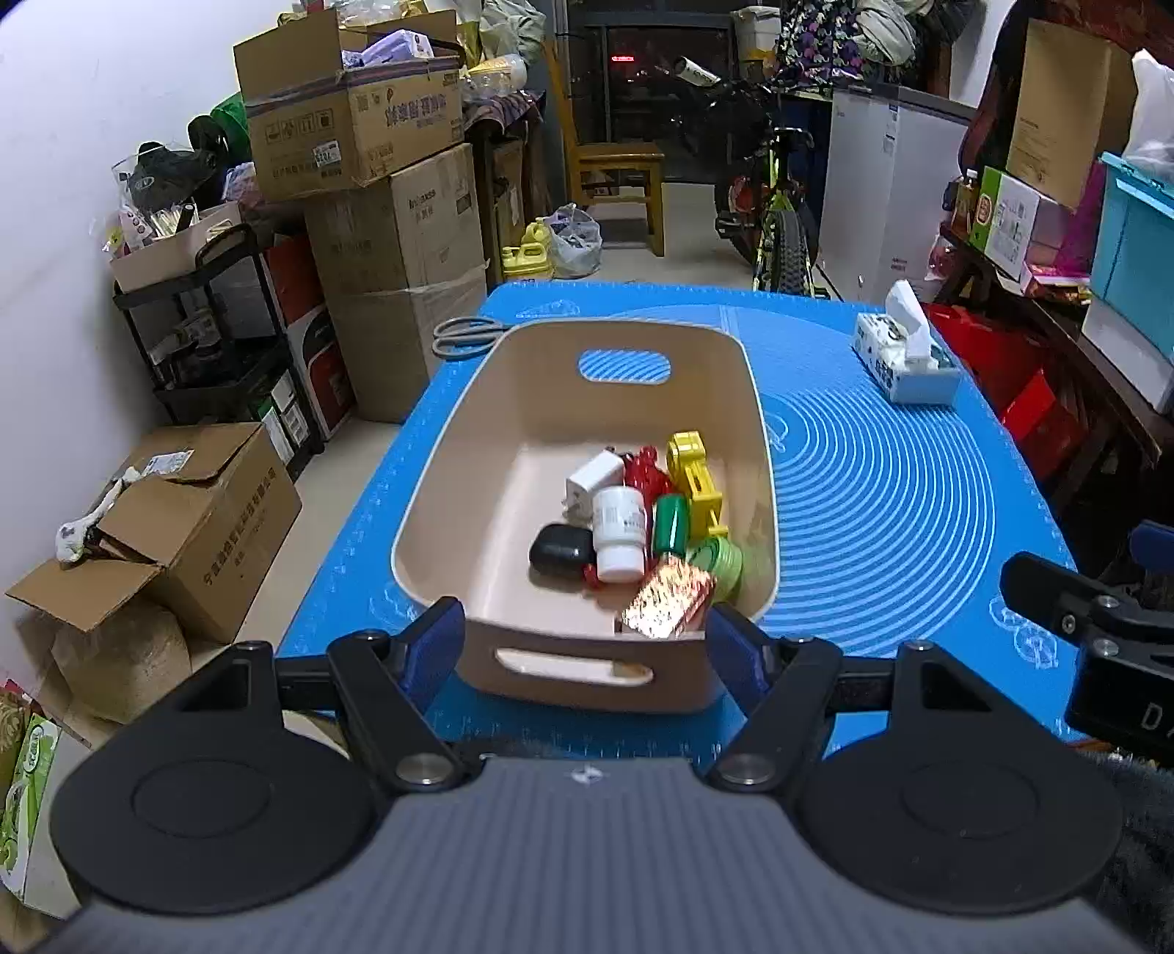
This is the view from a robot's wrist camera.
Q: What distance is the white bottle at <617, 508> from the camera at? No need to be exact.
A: About 0.39 metres from the camera.
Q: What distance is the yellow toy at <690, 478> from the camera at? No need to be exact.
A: About 0.44 metres from the camera.
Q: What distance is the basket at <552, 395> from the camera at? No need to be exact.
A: About 0.51 metres from the camera.
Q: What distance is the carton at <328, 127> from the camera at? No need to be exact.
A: About 0.77 metres from the camera.
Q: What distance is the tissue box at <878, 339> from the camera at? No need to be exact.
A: About 0.58 metres from the camera.
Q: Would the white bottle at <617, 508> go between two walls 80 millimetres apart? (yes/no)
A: yes
